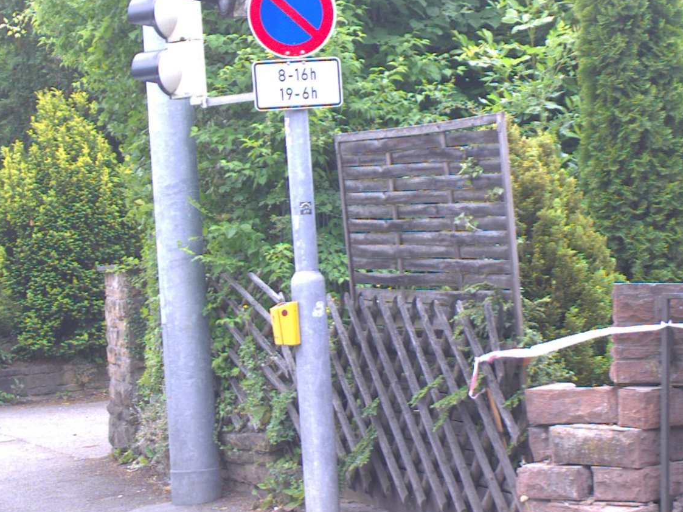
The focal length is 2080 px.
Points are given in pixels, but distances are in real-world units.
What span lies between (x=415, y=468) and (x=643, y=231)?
158 centimetres

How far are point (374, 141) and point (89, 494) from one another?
2.90 meters

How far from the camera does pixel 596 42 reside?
1021cm

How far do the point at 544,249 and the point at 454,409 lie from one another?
2.72 ft

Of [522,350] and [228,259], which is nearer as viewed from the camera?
[522,350]

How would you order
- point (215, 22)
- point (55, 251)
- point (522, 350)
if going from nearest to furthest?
point (522, 350)
point (215, 22)
point (55, 251)

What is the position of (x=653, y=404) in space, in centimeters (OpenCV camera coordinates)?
(119, 56, 797)

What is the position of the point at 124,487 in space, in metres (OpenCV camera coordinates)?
(-1.31, 1.39, 12.54)

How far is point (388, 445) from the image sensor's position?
384 inches

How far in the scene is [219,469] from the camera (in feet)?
36.9

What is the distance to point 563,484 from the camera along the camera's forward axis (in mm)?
8243

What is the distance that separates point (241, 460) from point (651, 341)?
3836 mm

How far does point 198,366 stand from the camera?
36.9 feet

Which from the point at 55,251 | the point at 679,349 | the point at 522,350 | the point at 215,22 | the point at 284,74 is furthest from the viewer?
the point at 55,251

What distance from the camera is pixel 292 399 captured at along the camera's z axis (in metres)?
10.9

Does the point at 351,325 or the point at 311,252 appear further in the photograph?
the point at 311,252

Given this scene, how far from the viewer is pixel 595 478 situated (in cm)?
812

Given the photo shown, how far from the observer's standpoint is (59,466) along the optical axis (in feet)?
47.0

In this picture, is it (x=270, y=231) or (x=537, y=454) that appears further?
(x=270, y=231)

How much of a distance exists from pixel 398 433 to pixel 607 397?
108cm

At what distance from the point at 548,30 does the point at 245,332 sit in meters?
2.66

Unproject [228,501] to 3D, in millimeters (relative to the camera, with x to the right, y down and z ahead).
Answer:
(-607, 1321, 11227)

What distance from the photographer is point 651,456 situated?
793cm
